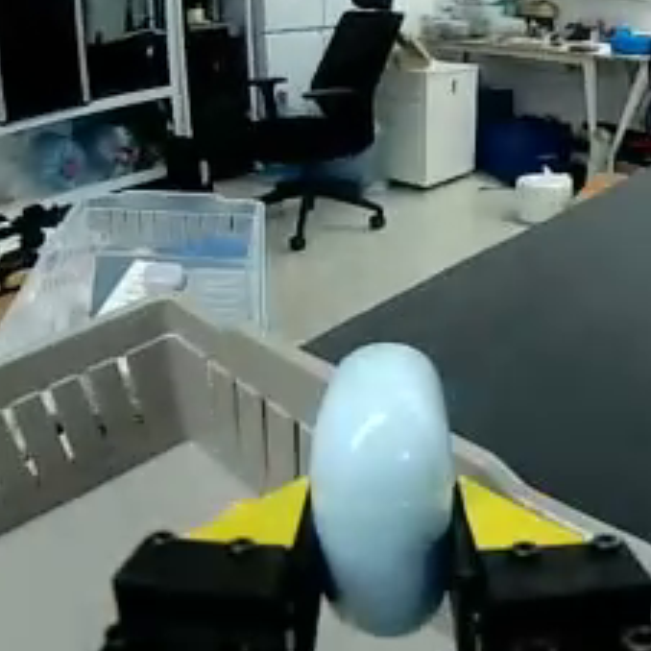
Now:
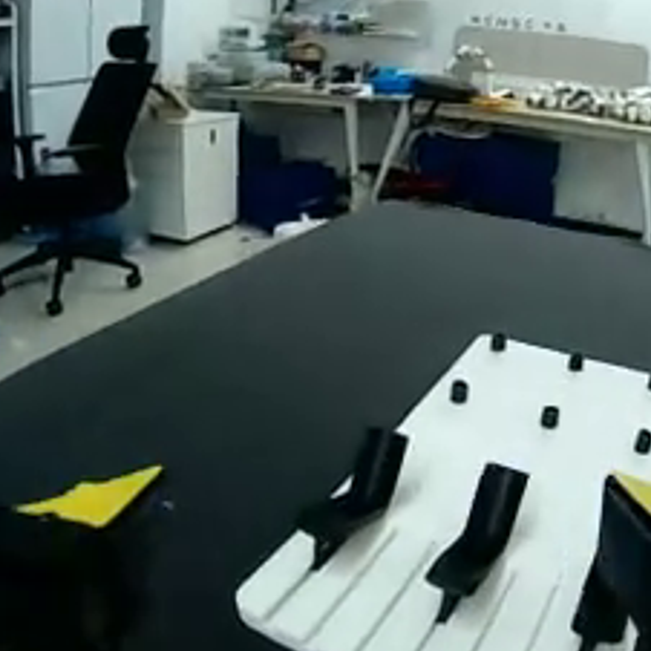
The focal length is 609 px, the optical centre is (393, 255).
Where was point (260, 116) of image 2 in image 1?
[495, 70]
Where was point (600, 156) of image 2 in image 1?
out of view
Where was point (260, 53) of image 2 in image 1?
[495, 8]
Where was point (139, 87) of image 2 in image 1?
[386, 35]
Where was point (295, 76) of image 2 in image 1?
[531, 32]
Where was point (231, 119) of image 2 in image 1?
[471, 71]
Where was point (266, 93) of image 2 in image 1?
[503, 47]
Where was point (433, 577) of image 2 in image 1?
out of view
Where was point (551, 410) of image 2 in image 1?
out of view
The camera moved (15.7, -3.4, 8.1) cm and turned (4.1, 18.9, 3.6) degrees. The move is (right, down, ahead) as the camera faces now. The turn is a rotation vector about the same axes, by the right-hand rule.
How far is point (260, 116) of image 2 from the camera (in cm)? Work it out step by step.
Same point in image 1: (495, 70)
Lens distortion: too large to triangulate
Depth ≈ 366.5 cm
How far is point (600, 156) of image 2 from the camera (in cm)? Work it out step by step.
Same point in image 1: out of view, so can't triangulate
Depth ≈ 299.3 cm
